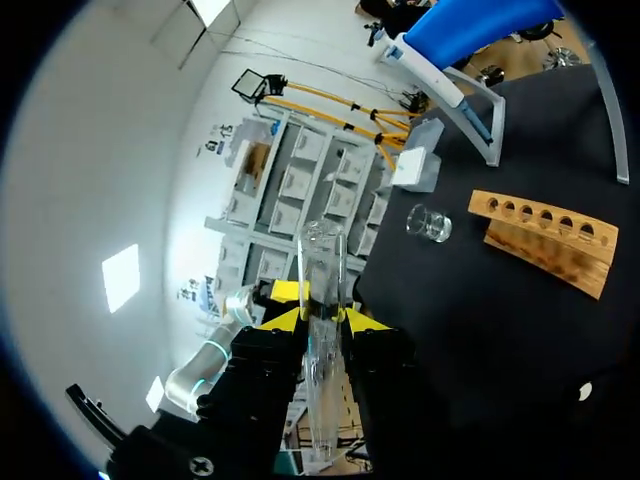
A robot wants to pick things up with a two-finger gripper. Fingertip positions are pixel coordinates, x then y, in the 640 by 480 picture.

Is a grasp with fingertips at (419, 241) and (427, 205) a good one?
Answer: Yes

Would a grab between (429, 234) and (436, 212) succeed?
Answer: No

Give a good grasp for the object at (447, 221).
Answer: [[420, 242], [434, 205]]

